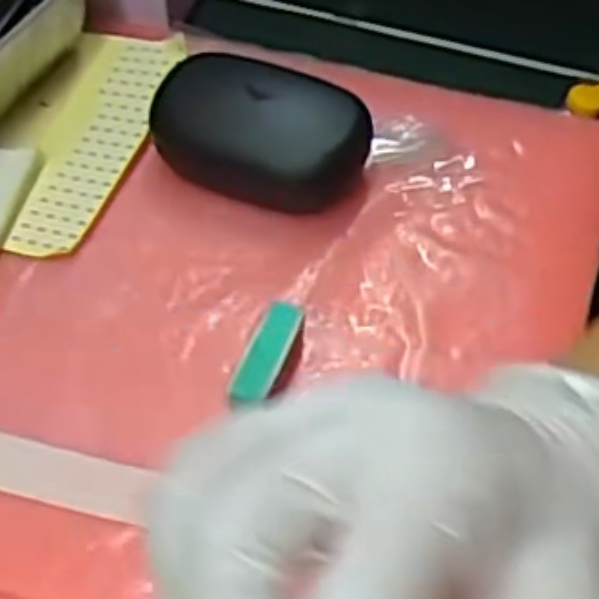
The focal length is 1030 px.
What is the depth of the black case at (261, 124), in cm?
40.6
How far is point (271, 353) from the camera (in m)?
0.347
